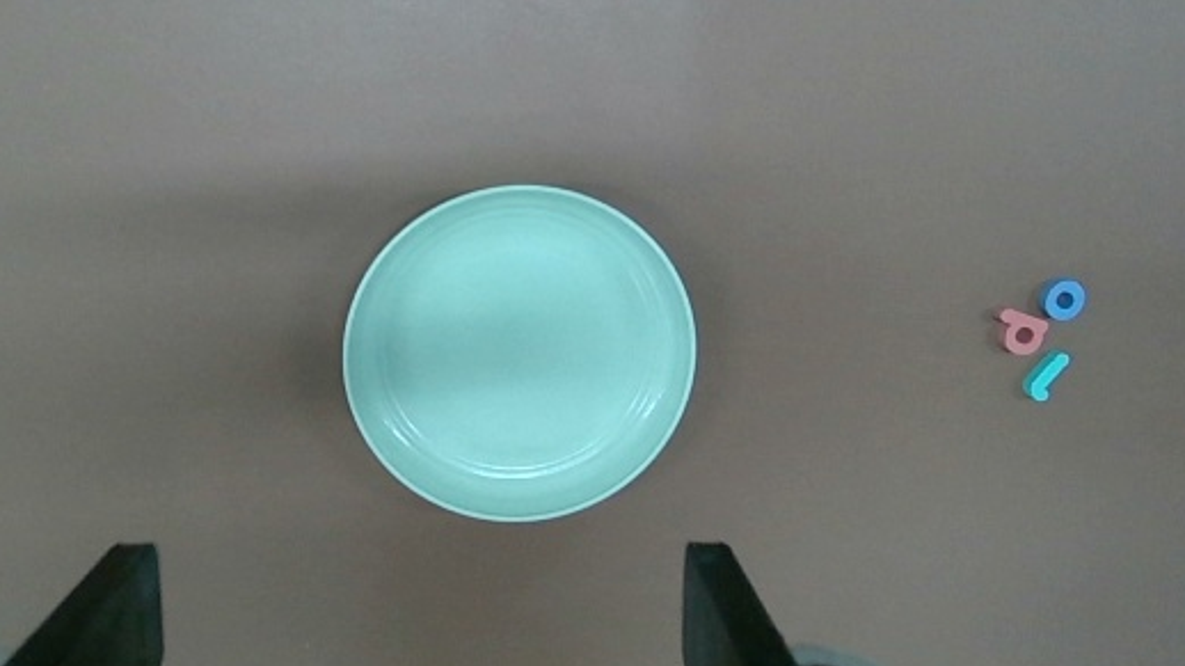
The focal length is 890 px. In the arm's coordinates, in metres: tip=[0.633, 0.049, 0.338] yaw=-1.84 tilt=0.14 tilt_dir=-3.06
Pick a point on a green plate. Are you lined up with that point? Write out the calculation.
Green plate: pixel (520, 351)
Going straight down, the gripper lands at: (432, 213)
Error right in the image: about 0.048 m
Error up in the image: about -0.086 m
Image right, in the arm's axes = (cos(yaw), sin(yaw)) = (cos(-1.84), sin(-1.84)) = (-0.266, -0.964)
Image up, in the arm's axes = (-sin(yaw), cos(yaw)) = (0.964, -0.266)
Move = error right * image right + error up * image up = 0.048 * (-0.266, -0.964) + (-0.086) * (0.964, -0.266) = (-0.096, -0.023) m
Target = tip + move = (0.633, 0.049) + (-0.096, -0.023) = (0.537, 0.026) m
Length of the move = sqrt((-0.096)^2 + (-0.023)^2) = 0.099 m
Lined up (within 0.02 m)? 0.099 >= 0.02, so no
